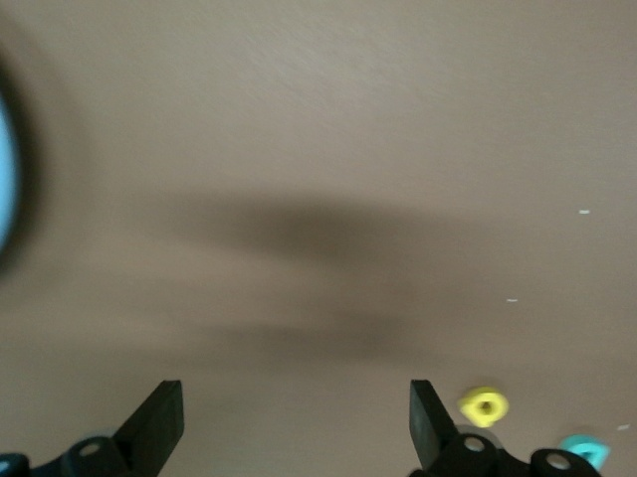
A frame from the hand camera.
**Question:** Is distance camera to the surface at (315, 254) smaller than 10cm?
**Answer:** no

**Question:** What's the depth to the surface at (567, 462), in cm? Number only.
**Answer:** 9.3

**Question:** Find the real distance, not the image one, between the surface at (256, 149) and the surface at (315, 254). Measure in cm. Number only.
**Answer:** 7.2

